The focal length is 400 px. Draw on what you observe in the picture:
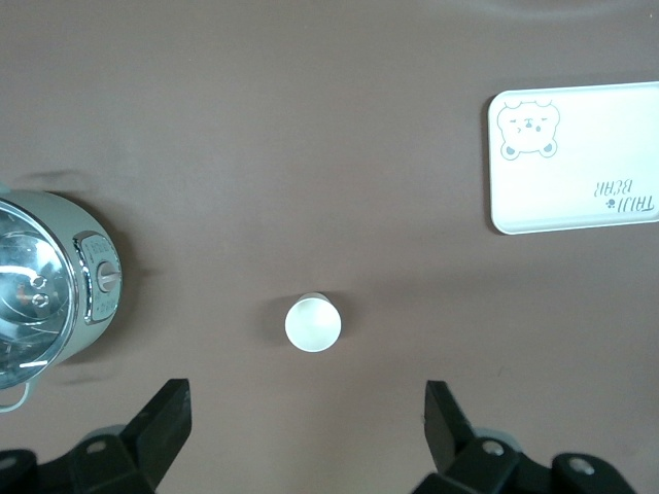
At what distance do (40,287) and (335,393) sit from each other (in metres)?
0.449

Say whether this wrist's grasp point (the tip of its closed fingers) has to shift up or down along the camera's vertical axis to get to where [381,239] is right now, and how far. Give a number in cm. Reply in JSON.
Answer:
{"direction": "up", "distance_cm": 8.1}

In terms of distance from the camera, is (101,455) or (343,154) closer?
(101,455)

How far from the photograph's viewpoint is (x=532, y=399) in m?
0.679

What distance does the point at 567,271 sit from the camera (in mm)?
657

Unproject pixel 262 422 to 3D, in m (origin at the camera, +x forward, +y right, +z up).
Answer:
(0.649, -0.116, -0.280)

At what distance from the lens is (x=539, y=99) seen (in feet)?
2.029

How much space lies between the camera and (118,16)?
1.856 ft

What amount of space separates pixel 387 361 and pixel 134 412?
1.360 ft

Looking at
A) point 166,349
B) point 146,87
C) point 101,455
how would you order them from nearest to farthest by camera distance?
1. point 101,455
2. point 146,87
3. point 166,349

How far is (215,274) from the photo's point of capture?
0.617m

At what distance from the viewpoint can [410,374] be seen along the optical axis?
65.8 cm

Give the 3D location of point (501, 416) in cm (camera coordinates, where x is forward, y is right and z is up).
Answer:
(67.8, 28.9, -28.2)

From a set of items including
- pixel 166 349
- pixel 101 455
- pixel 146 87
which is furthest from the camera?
pixel 166 349

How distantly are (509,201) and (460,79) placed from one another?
0.667ft

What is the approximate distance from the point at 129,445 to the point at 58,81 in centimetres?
64.2

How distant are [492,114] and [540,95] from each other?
0.082 metres

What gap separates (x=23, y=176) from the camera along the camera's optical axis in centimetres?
58.1

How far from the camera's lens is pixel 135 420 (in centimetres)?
11.9

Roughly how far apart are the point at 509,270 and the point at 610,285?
0.594 feet

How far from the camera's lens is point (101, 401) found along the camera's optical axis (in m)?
0.627

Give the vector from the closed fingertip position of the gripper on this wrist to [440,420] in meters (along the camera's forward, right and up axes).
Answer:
(-0.037, 0.045, 0.008)

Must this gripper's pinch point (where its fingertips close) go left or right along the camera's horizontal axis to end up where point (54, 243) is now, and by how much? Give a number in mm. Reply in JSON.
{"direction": "left", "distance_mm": 318}

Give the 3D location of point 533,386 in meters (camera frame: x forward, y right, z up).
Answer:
(0.676, 0.343, -0.231)

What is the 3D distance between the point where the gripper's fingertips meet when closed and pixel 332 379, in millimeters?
507

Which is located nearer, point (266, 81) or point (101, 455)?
point (101, 455)
